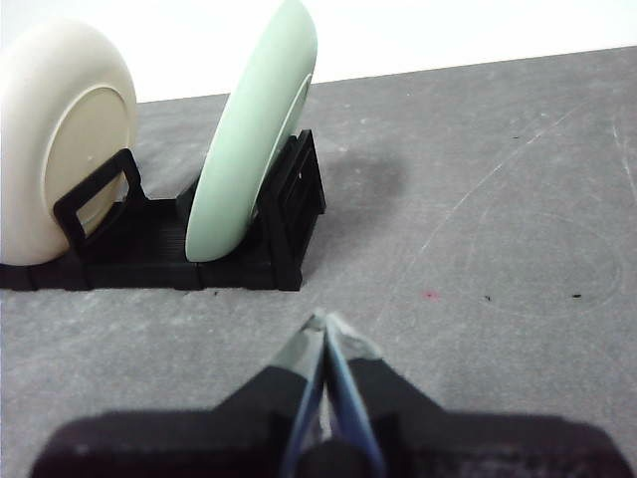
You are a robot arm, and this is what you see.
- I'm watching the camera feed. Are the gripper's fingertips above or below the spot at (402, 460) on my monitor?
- above
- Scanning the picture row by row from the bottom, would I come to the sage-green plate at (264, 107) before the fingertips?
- no
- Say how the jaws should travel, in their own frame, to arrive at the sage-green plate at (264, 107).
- left 3.4 centimeters, up 5.0 centimeters, forward 14.0 centimeters
